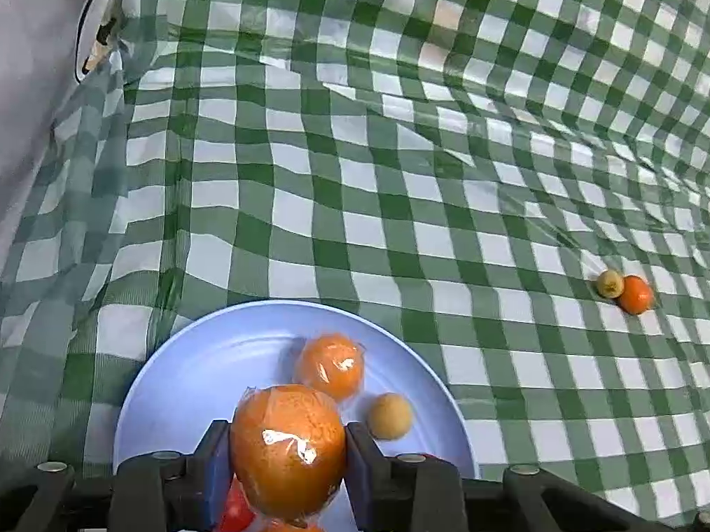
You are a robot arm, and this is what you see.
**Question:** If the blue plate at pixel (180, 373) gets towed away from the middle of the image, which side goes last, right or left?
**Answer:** right

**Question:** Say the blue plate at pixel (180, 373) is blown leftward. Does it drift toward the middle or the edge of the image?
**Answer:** the edge

